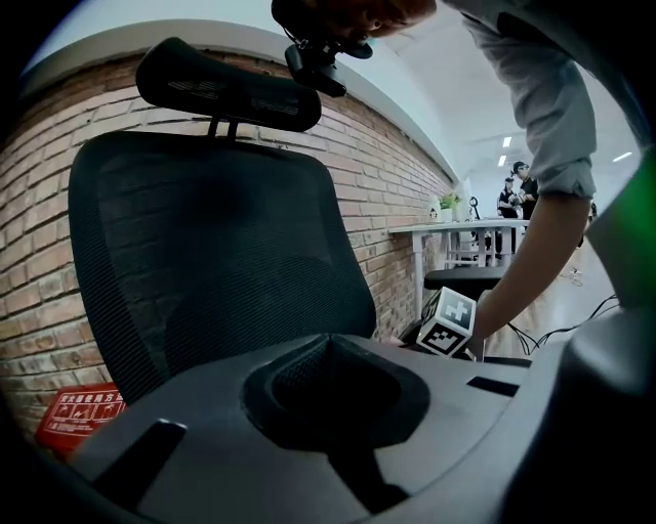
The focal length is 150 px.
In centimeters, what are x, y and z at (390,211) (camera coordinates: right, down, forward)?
(35.5, -25.4, 80.8)

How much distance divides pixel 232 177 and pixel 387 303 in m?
0.824

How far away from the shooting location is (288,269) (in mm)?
260

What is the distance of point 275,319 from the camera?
0.213m

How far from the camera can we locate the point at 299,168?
370 mm

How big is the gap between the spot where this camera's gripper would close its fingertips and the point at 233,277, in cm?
16.9

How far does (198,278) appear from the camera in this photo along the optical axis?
0.168 meters

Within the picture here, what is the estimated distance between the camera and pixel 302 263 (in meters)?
0.282

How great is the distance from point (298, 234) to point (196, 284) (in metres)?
0.196

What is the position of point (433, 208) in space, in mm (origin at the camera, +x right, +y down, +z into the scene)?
(751, -341, 932)

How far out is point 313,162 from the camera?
0.416 meters

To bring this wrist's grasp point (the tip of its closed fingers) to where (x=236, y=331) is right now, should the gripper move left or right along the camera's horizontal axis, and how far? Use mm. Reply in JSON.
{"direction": "left", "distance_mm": 129}

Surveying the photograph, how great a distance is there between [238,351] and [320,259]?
21.5cm

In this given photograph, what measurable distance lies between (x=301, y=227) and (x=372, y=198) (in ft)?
1.751

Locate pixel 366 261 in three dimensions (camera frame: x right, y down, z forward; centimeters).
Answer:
(17.3, 2.3, 65.6)

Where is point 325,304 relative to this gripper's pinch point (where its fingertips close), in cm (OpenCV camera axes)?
(-1.1, 3.7, 16.8)

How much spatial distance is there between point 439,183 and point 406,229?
5.639 feet

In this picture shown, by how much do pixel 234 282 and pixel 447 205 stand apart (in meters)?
1.462

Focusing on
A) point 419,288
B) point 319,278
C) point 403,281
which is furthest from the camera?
point 403,281

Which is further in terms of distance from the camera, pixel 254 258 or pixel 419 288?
pixel 419 288

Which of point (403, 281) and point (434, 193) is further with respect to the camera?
point (434, 193)

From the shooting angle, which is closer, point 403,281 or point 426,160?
point 403,281

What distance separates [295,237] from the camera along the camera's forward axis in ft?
0.966

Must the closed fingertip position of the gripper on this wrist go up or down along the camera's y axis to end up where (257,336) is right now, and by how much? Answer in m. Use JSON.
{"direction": "down", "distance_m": 0.058}

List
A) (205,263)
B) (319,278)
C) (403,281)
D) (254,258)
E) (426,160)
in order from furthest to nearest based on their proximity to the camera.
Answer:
(426,160) → (403,281) → (319,278) → (254,258) → (205,263)

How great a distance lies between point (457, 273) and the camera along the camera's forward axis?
11.19 inches

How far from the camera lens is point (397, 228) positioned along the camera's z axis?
0.755 metres
